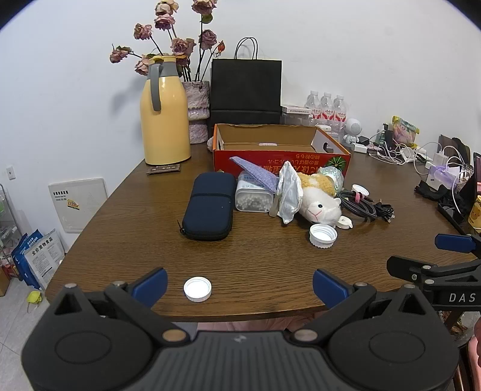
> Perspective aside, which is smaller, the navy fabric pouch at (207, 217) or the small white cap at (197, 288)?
small white cap
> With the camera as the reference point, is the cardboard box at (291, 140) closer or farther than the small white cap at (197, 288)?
farther
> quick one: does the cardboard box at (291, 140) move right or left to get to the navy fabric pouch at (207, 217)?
left
